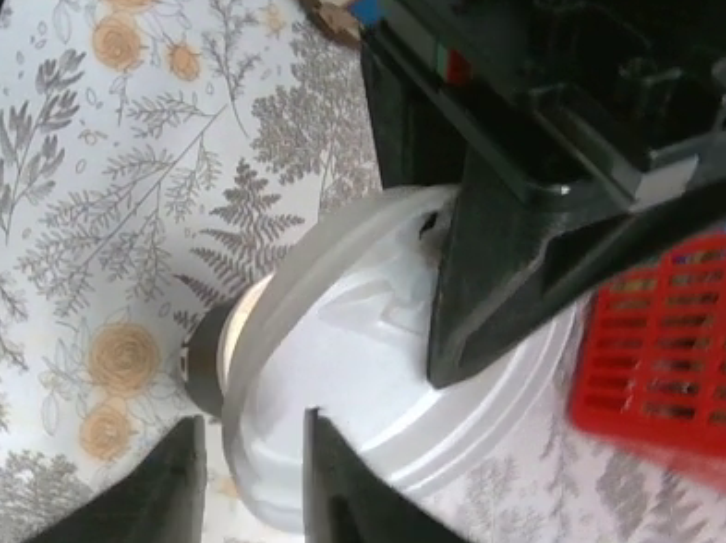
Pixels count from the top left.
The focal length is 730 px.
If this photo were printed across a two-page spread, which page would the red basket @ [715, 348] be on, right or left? right
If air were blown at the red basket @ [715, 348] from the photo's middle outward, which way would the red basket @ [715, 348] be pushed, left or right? right
